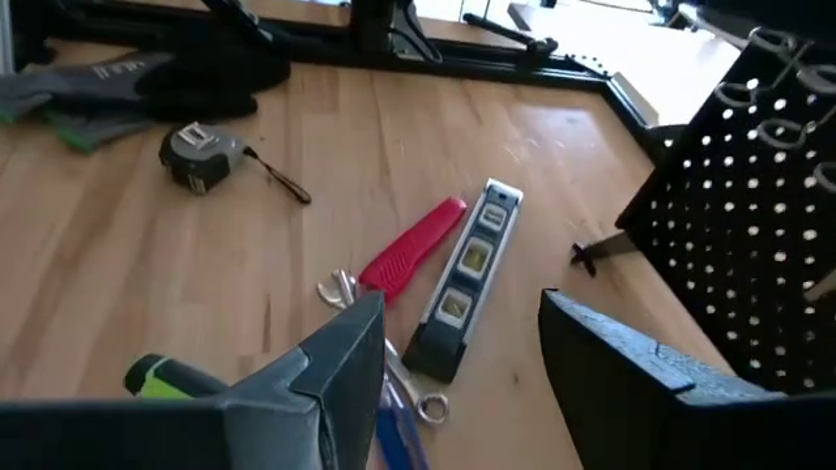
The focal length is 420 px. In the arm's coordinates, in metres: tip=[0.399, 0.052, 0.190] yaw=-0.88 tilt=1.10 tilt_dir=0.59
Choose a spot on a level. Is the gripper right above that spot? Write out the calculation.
Level: at (469, 273)
Where the gripper would land: below the image
Error right in the image ≈ 0.062 m
Error up in the image ≈ 0.159 m
Image right, in the arm's axes = (cos(yaw), sin(yaw)) = (cos(-0.88), sin(-0.88)) = (0.637, -0.771)
Image up, in the arm's axes = (-sin(yaw), cos(yaw)) = (0.771, 0.637)
Move = error right × image right + error up × image up = 0.062 × (0.637, -0.771) + 0.159 × (0.771, 0.637) = (0.162, 0.053) m
New position = tip + move = (0.399, 0.052) + (0.162, 0.053) = (0.561, 0.105) m
Length of the move = √(0.162² + 0.053²) = 0.170 m
Lined up (within 0.02 m)? 0.170 ≥ 0.02, so no
